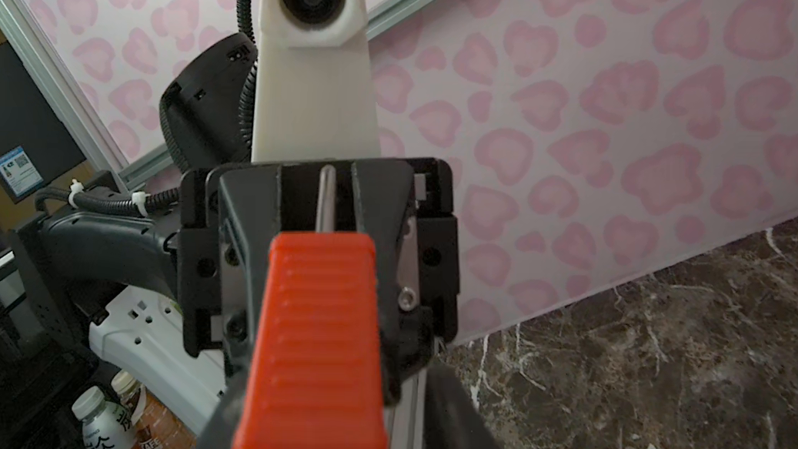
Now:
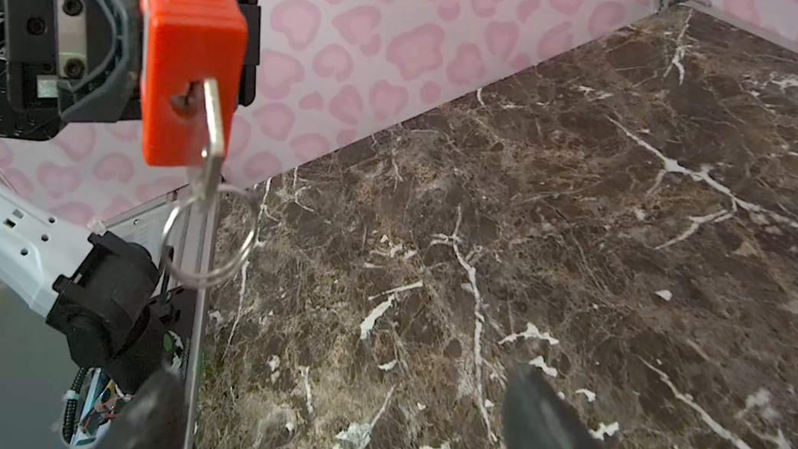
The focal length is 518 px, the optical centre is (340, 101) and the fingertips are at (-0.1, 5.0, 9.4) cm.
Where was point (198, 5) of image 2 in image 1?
[313, 411]
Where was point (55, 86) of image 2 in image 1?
[232, 330]
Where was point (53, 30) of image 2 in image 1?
[218, 277]
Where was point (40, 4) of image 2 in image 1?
[209, 245]
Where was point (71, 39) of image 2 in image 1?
[232, 290]
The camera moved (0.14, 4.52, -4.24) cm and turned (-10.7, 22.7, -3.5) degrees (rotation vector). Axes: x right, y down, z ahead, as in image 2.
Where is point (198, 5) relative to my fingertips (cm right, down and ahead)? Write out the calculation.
In image 1: (313, 411)
Lens distortion: small
With the camera's turn undone = (313, 411) rotated by (10.7, -22.7, 3.5) degrees = (86, 308)
Shift in y = 308 - 5 = 303 px
Pixels from centre = 308 - 101 = 207 px
Depth = (focal length * move down - pixels from centre * move ahead) / shift = (518 * 4.52 - 207 * (-4.24)) / 303 = (2341.36 - (-877.68)) / 303 = 3219.04 / 303 = 10.6 cm
Right of the camera ≈ -2.9 cm
Down from the camera ≈ -1.8 cm
Offset = (right, down, depth) - fingertips = (-2.9, -1.8, 10.6) - (-0.1, 5.0, 9.4) = (-2.8, -6.8, 1.2) cm
If I closed now, would that point be between the fingertips? no
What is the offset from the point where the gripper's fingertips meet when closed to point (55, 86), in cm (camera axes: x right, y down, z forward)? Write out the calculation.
In image 1: (232, 330)
Lens distortion: small, but non-square pixels can throw off triangulation
Depth by eye ≈ 21.1 cm
Right of the camera = (x - centre x) * depth / focal length = (55 - 340) * 21.1 / 518 = -11.6 cm
Down from the camera = (y - centre y) * depth / focal length = (86 - 101) * 21.1 / 518 = -0.6 cm
Offset = (right, down, depth) - fingertips = (-11.6, -0.6, 21.1) - (-0.1, 5.0, 9.4) = (-11.5, -5.6, 11.7) cm
If I closed now, would that point be between the fingertips? no
